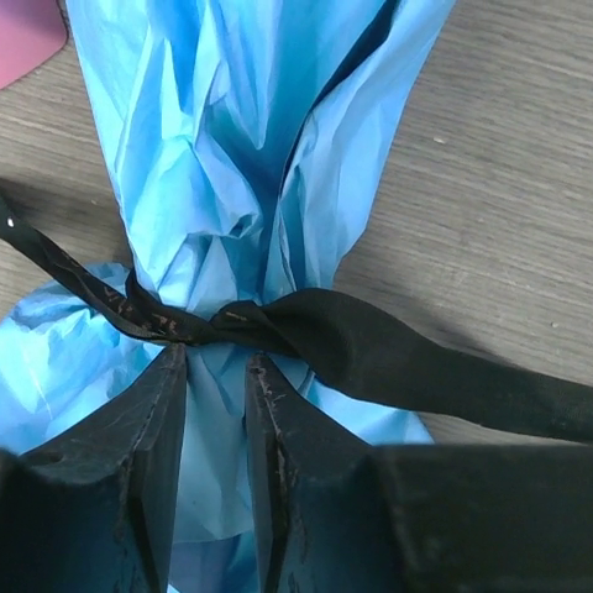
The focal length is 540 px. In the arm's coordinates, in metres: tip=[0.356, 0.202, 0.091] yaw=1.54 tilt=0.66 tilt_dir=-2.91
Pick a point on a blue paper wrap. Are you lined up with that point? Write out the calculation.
Blue paper wrap: at (208, 71)
Where the gripper would land if lowered straight down: (213, 358)
Error right in the picture ≈ 0.000 m
Error up in the picture ≈ 0.075 m
Picture right, in the arm's axes = (cos(yaw), sin(yaw)) = (cos(1.54), sin(1.54)) = (0.031, 1.000)
Picture up, in the arm's axes = (-sin(yaw), cos(yaw)) = (-1.000, 0.031)
Move = error right · picture right + error up · picture up = 0.000 · (0.031, 1.000) + 0.075 · (-1.000, 0.031) = (-0.075, 0.002) m
Goal = tip + move = (0.356, 0.202) + (-0.075, 0.002) = (0.281, 0.204) m
Length of the move = √((-0.075)² + 0.002²) = 0.075 m
Lined up (within 0.02 m)? 0.075 ≥ 0.02, so no
